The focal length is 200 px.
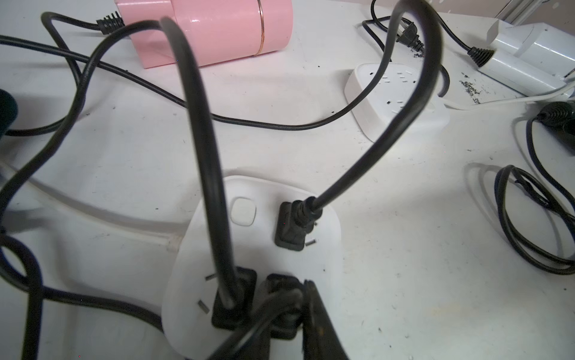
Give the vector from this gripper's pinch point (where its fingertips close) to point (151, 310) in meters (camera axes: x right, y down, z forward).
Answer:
(-0.082, 0.026, 0.027)

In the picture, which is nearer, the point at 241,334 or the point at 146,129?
the point at 241,334

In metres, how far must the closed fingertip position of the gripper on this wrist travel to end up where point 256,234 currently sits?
0.043

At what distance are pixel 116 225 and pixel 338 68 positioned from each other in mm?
281

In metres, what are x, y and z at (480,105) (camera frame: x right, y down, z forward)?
(0.283, -0.096, 0.294)

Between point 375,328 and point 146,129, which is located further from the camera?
point 146,129

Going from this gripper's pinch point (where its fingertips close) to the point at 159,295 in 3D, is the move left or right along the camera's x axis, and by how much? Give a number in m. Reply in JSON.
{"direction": "left", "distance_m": 0.079}

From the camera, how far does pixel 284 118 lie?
209mm

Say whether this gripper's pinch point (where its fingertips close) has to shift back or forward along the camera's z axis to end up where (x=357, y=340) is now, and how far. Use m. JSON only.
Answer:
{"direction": "forward", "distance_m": 0.041}

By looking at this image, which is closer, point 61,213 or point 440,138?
point 61,213

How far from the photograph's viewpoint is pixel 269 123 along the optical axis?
7.79 inches

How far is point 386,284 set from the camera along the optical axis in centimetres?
15.5

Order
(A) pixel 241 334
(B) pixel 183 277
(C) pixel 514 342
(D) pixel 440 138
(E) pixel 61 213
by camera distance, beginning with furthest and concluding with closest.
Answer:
(D) pixel 440 138 → (C) pixel 514 342 → (E) pixel 61 213 → (B) pixel 183 277 → (A) pixel 241 334

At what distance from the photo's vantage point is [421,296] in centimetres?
15.6

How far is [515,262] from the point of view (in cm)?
18.7

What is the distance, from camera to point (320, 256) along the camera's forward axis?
0.135 meters

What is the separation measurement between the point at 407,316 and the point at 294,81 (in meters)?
0.233

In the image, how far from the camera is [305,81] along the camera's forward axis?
0.792 feet

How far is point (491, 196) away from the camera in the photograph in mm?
218

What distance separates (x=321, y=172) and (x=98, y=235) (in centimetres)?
17.2

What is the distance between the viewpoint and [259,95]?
217 millimetres

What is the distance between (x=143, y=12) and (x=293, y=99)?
0.143 meters

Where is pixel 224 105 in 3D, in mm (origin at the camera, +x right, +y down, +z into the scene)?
(-62, -66, 202)

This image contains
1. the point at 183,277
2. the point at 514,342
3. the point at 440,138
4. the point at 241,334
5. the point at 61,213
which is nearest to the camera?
the point at 241,334

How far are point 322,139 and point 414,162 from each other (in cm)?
10.5

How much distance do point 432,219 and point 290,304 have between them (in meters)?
0.176

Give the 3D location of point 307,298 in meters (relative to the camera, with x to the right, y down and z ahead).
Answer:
(0.009, 0.046, 0.081)
